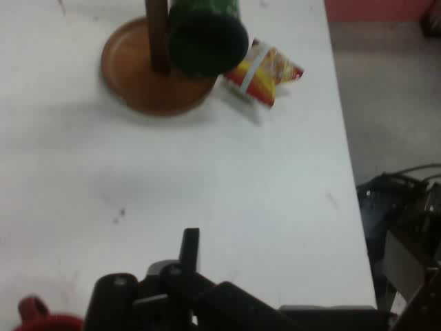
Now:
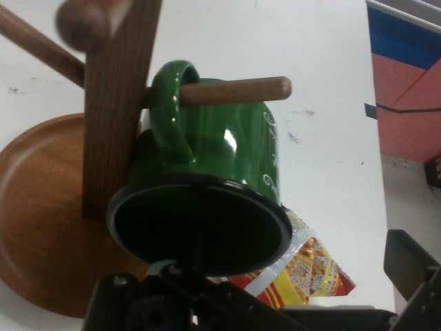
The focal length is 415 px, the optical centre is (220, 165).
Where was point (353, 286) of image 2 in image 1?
[302, 72]
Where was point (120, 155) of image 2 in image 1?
[163, 20]
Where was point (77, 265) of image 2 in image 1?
[158, 92]
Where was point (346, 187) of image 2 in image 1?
[301, 27]
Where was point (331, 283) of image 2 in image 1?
[289, 72]
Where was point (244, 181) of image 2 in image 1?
[217, 11]
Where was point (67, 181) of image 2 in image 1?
[139, 56]
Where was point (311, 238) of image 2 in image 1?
[272, 49]
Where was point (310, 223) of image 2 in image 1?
[280, 52]
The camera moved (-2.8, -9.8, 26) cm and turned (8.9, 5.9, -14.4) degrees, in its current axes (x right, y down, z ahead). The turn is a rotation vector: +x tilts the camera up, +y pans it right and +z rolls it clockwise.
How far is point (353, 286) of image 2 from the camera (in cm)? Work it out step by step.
Match in image 1: (302, 72)
Lens distortion: small
Without the rotation = (302, 72) rotated by (-8.9, -5.9, 14.4) degrees = (269, 155)
Shift in y = 155 - 286 = -131 px
Pixels from centre = 155 - 165 = -10 px
Depth = (focal length * move down - pixels from centre * move ahead) / shift = (415 * (-9.8) - (-10) * 26) / (-131) = (-4067 - (-260)) / (-131) = -3807 / (-131) = 29.1 cm
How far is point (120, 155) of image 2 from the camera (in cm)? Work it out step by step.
Match in image 1: (163, 20)
Lens distortion: small
Without the rotation = (163, 20) rotated by (-8.9, -5.9, 14.4) degrees = (152, 73)
Shift in y = 73 - 155 = -82 px
Pixels from centre = 73 - 165 = -92 px
Depth = (focal length * move down - pixels from centre * move ahead) / shift = (415 * (-9.8) - (-92) * 26) / (-82) = (-4067 - (-2392)) / (-82) = -1675 / (-82) = 20.4 cm
